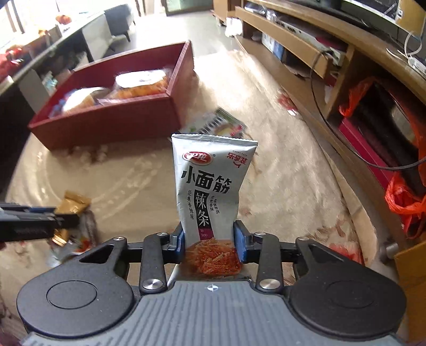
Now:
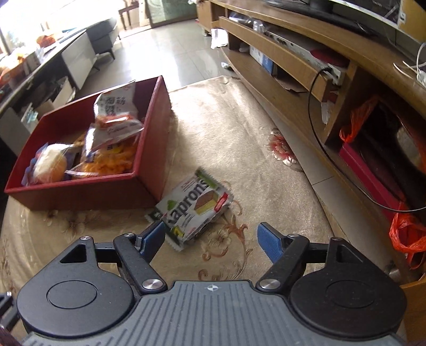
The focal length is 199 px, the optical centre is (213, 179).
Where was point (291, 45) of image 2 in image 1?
[299, 32]
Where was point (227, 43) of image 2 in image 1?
[241, 32]
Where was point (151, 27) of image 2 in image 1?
[166, 15]
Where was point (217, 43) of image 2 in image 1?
[232, 31]
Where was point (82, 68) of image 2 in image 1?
[99, 47]
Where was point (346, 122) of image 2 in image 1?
[345, 100]
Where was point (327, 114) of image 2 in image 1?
[329, 94]
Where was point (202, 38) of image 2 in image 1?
[216, 28]
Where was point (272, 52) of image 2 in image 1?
[283, 37]
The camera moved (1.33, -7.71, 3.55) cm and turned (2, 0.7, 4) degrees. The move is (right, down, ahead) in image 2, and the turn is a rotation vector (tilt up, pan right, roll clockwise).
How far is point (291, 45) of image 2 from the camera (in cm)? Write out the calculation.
In image 1: (299, 32)
Lens distortion: too large to triangulate
Depth by eye ≈ 38.3 cm
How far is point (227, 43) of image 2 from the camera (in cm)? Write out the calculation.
In image 1: (241, 32)
Lens distortion: too large to triangulate
Depth by eye ≈ 81.3 cm
